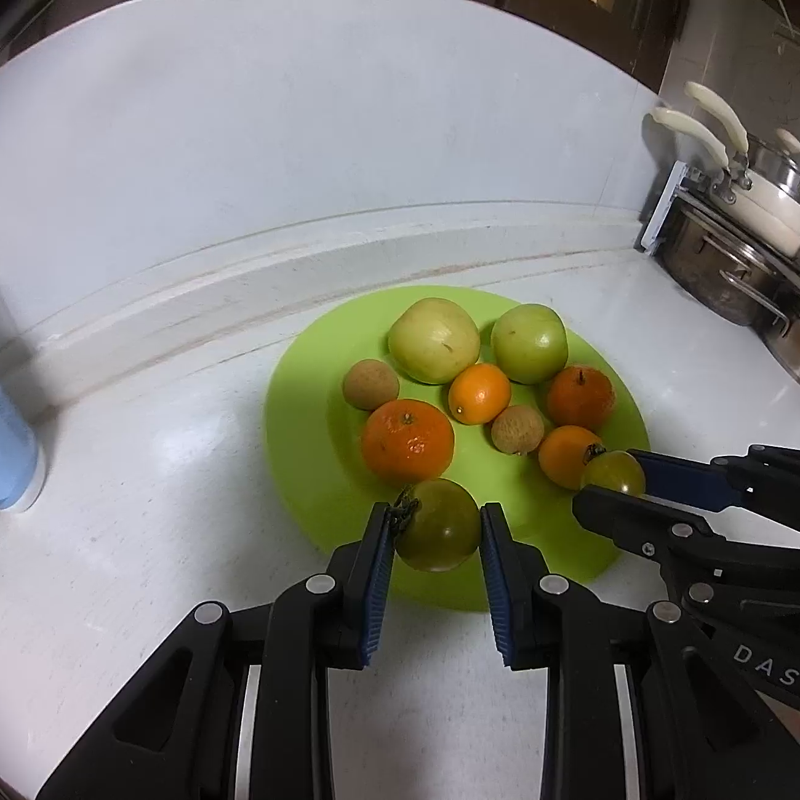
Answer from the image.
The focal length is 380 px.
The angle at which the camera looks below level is 49 degrees.
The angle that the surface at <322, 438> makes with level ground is 16 degrees.
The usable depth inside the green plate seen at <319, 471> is 0.6in.
